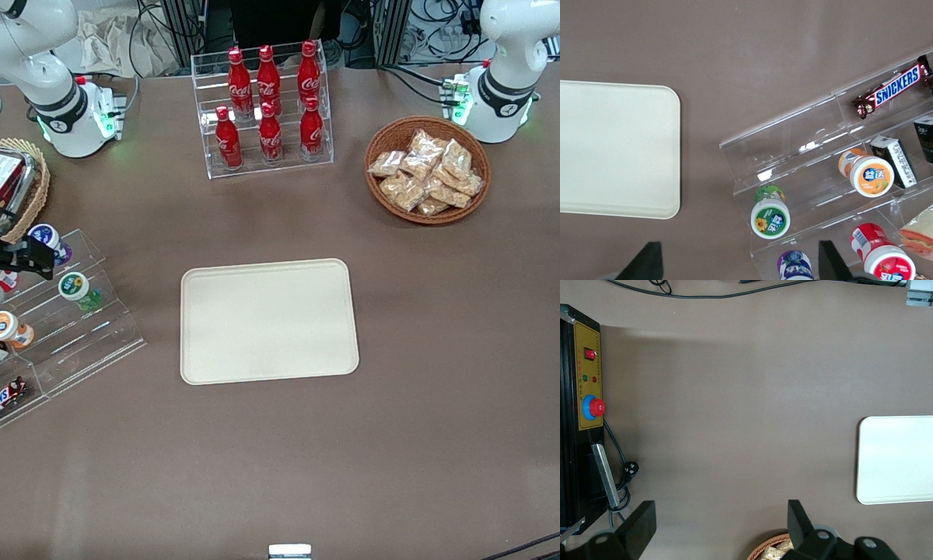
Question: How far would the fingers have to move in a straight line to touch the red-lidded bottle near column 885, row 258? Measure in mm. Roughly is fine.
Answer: 232mm

